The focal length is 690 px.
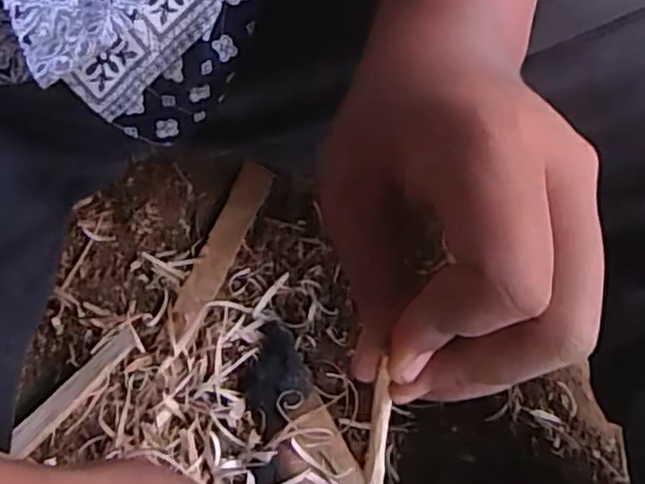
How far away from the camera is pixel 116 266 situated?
1.415 feet

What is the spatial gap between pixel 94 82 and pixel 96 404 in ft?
0.669

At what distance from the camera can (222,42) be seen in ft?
0.988

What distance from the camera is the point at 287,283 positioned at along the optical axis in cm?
43.8

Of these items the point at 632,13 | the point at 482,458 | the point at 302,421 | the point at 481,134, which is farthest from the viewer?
the point at 482,458

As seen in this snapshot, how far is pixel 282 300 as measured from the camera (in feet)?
1.422

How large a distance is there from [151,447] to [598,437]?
0.297 metres

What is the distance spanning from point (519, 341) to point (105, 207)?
325 millimetres

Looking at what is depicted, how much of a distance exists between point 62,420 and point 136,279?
96 mm

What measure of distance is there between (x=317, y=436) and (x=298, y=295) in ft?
0.295

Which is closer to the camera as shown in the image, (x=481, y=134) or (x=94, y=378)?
(x=481, y=134)

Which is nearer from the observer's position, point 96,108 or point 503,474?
point 96,108

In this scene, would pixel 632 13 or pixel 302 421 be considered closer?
pixel 632 13

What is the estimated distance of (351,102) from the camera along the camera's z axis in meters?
0.244

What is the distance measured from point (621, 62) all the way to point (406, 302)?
16.7 centimetres

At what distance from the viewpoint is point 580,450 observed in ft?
1.511

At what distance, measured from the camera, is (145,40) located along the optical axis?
27.9 cm

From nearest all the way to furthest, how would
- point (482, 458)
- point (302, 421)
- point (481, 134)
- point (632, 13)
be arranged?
1. point (481, 134)
2. point (632, 13)
3. point (302, 421)
4. point (482, 458)

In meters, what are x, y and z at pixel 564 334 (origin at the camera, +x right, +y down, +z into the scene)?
(0.062, 0.024, 0.180)

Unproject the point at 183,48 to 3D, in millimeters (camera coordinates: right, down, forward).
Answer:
(-57, -79, 284)

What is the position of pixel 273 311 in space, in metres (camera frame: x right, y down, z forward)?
(-0.031, 0.044, 0.430)

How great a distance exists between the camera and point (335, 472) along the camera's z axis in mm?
390

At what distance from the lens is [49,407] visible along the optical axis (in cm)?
38.7
